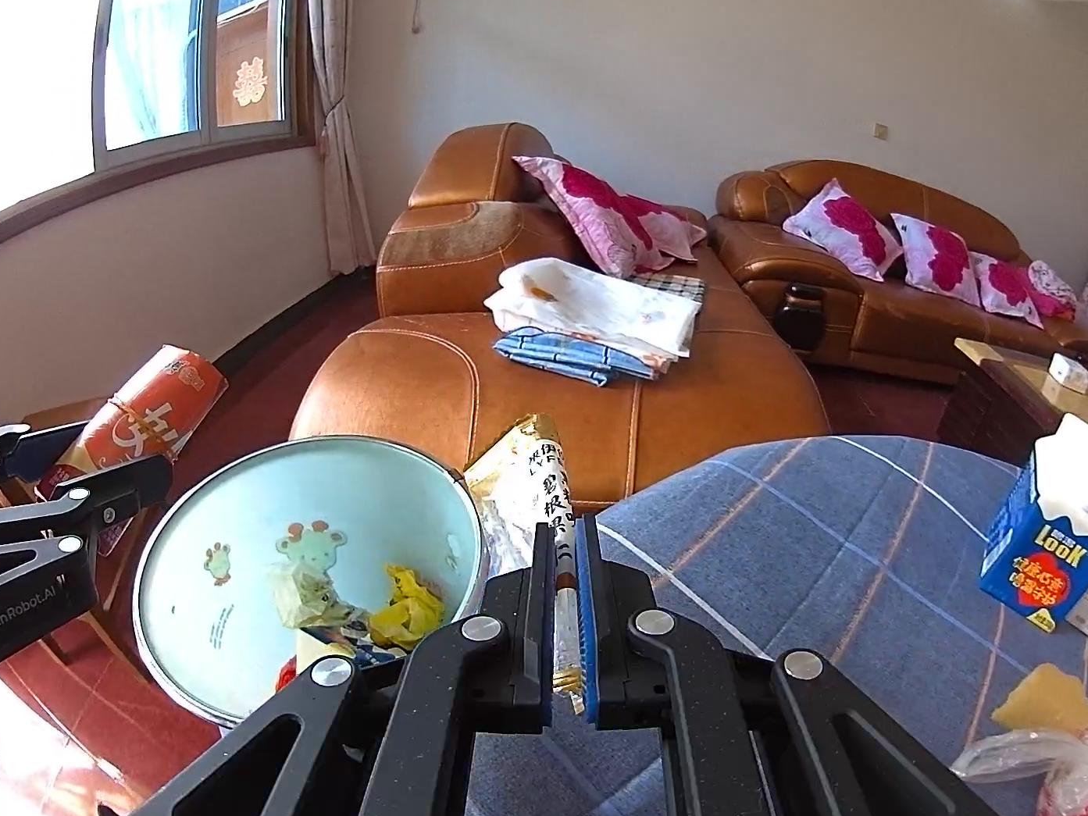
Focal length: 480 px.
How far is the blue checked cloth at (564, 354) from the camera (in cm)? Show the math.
Actual size: about 26.8 cm
Opposite edges: (502, 336), (646, 378)
Size in pixels = sqrt((646 - 502)^2 + (378 - 336)^2) = 150 px
Depth = focal length * actual size / size in pixels = 480 * 26.8 / 150 = 85.8 cm
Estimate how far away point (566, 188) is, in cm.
127.0
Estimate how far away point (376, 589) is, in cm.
38.0
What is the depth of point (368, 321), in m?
2.118
